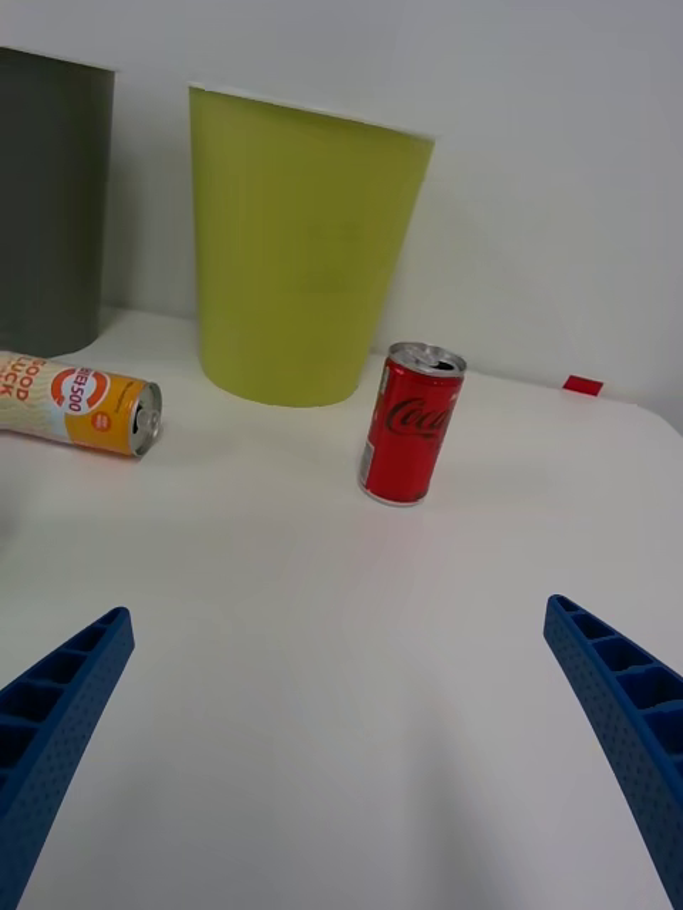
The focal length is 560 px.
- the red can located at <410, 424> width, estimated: 5.0 centimetres
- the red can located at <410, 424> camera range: 35.7 centimetres
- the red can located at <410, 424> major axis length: 11.1 centimetres
